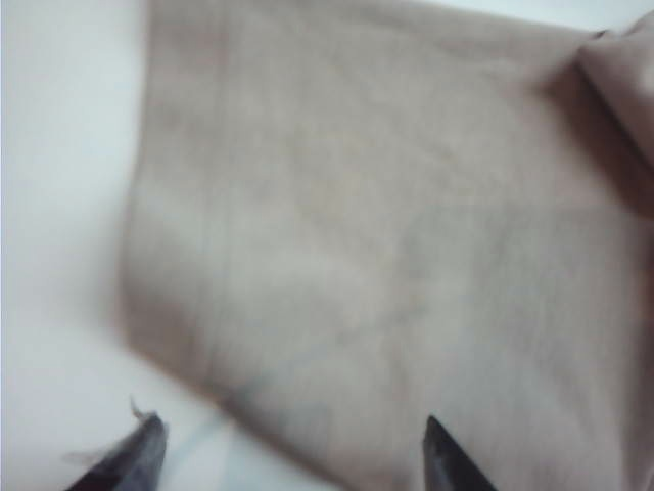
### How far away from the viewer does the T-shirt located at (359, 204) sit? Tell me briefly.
6.2 inches.

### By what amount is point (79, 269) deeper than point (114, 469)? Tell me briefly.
Just about 2.2 inches.

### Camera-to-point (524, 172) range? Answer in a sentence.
I'd say 6.9 inches.

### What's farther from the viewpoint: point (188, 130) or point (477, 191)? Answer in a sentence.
It would be point (477, 191).

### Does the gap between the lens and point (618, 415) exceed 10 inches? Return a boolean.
false

